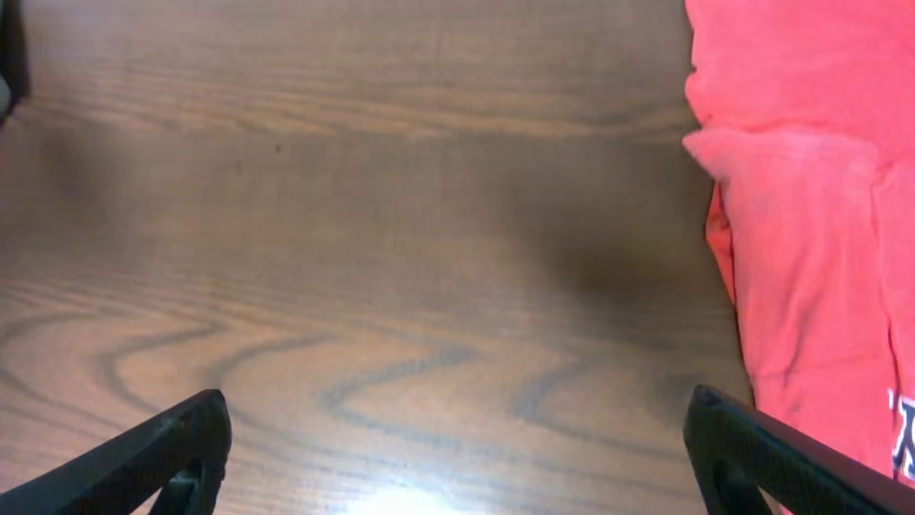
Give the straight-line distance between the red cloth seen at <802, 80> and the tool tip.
Approx. 41.3 centimetres.
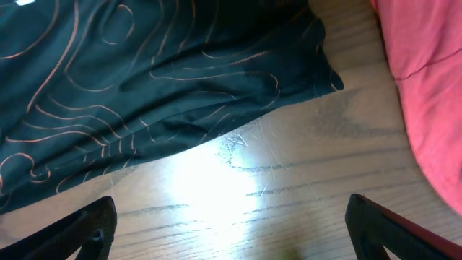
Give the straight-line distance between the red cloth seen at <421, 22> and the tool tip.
Approx. 17.9 centimetres.
